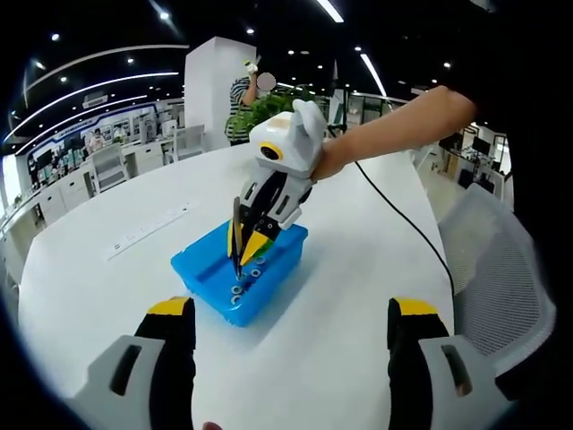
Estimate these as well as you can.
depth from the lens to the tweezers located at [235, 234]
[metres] 0.223
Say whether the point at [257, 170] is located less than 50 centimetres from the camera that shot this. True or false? True
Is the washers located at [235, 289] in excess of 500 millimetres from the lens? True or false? False
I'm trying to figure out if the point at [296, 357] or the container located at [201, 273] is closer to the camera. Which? point at [296, 357]
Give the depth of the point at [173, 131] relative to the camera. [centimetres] 252.9
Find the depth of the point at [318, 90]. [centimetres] 437.7
